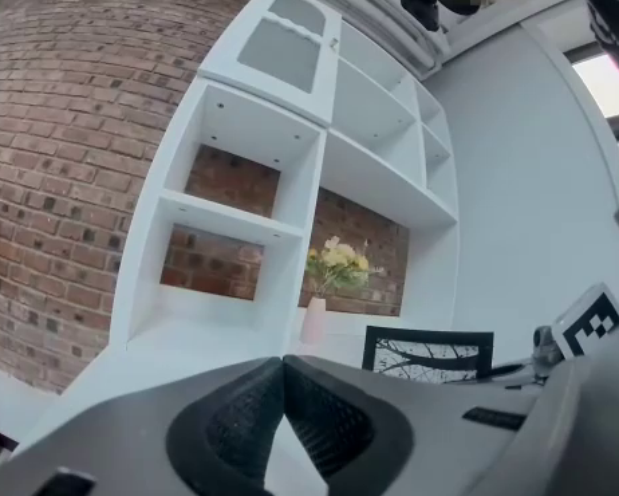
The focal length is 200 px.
* **closest to lens, pixel (320, 388) or pixel (363, 119):** Pixel (320, 388)
* **proximity winner pixel (200, 290) vs pixel (240, 370):** Pixel (240, 370)
* **dist pixel (169, 129) to pixel (320, 388):** 39.0 centimetres
* **depth of pixel (169, 129):** 25.7 centimetres
* **pixel (162, 358) camera depth:** 21.7 centimetres
* **distance camera to pixel (414, 124):** 67.0 centimetres
